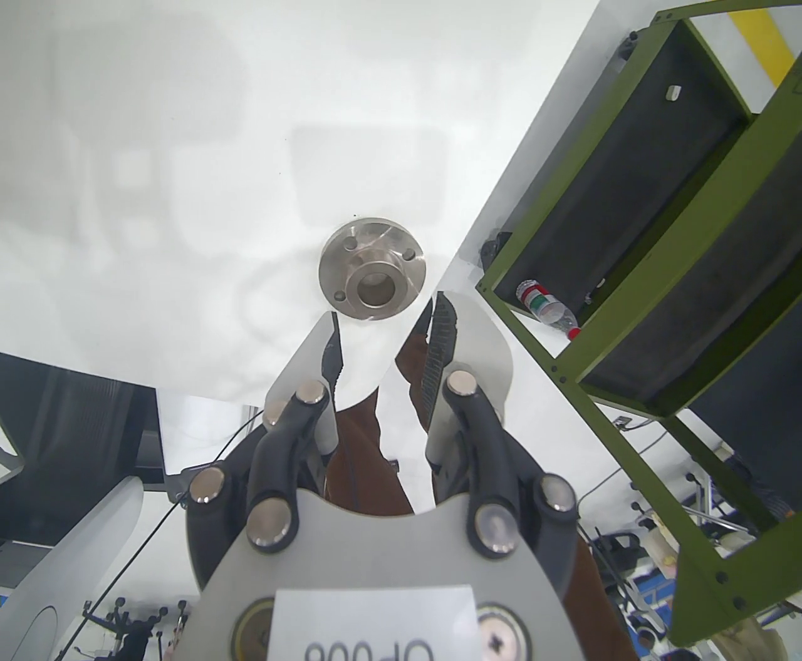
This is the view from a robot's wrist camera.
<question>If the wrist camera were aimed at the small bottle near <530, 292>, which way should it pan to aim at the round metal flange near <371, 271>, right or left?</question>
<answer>Left</answer>
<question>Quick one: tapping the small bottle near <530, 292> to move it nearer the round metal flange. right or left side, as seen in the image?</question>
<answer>Right</answer>
